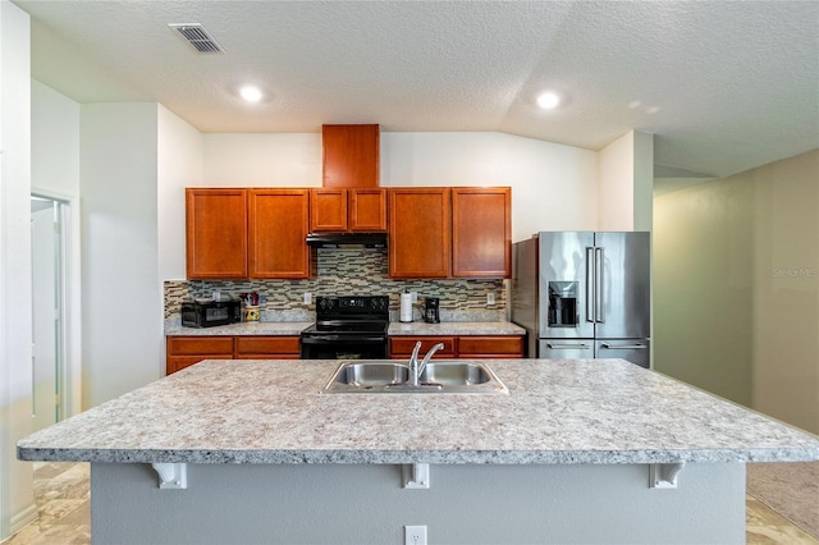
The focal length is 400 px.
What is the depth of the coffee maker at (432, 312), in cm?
377.1
